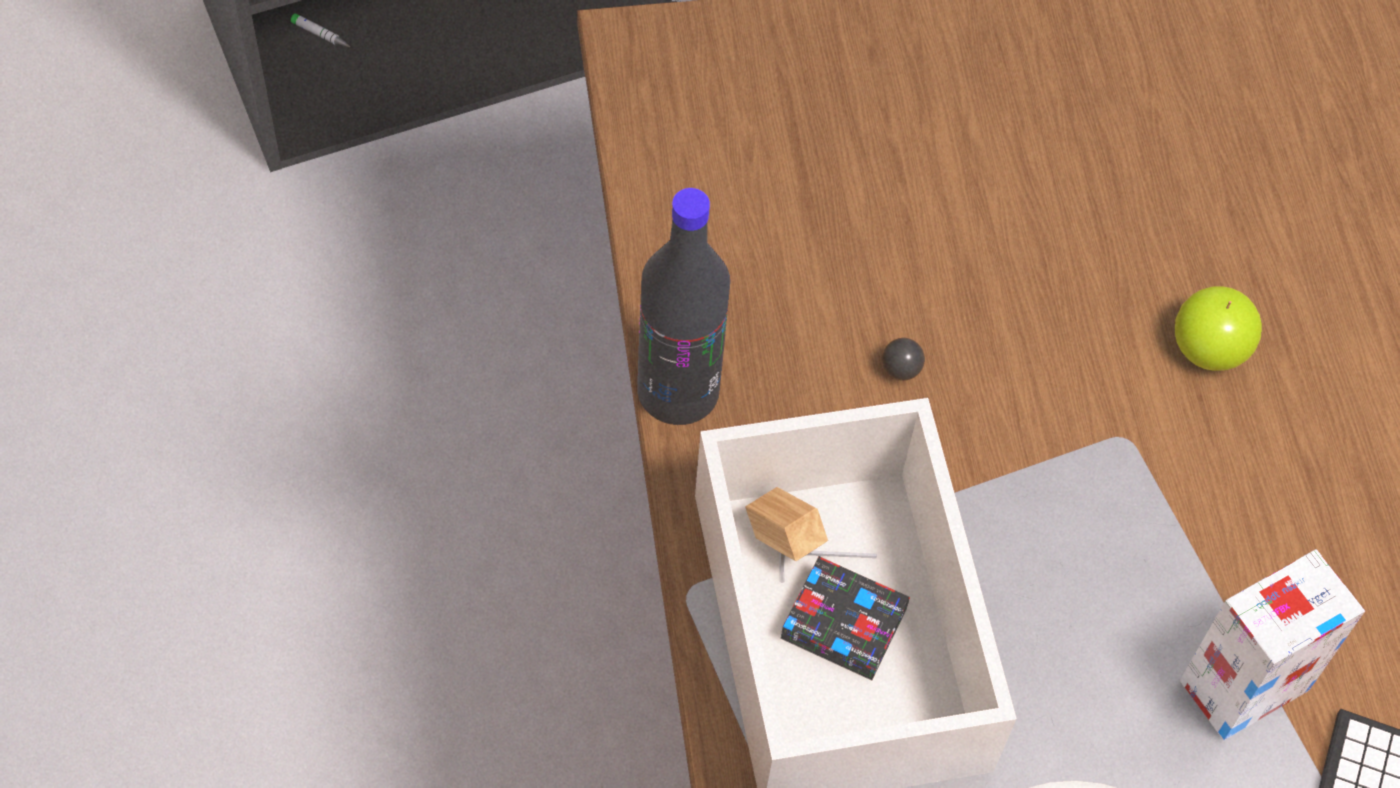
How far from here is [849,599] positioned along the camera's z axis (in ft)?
6.50

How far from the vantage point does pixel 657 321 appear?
195.5cm

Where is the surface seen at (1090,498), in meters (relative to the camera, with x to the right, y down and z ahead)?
(0.353, 0.095, 2.075)

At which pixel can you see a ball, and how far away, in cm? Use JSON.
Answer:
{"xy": [903, 359], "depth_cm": 209.8}

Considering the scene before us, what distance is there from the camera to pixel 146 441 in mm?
2798

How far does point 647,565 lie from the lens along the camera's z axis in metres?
2.74

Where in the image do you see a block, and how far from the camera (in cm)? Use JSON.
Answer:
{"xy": [786, 523], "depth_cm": 197.4}

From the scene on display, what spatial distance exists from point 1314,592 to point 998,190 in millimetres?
569

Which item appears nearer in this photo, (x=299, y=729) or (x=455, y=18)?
(x=299, y=729)

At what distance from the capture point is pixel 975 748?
74.00 inches

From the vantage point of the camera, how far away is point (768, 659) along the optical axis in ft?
6.50

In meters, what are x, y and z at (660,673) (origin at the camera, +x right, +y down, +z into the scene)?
(-0.046, 0.326, 2.674)

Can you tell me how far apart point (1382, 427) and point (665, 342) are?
2.242ft

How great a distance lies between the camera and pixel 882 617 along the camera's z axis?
1.97 metres

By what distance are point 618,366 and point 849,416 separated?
940mm

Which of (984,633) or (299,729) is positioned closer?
(984,633)

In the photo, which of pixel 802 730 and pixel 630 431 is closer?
pixel 802 730

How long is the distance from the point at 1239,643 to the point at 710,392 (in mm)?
518

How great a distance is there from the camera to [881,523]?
2.05 metres
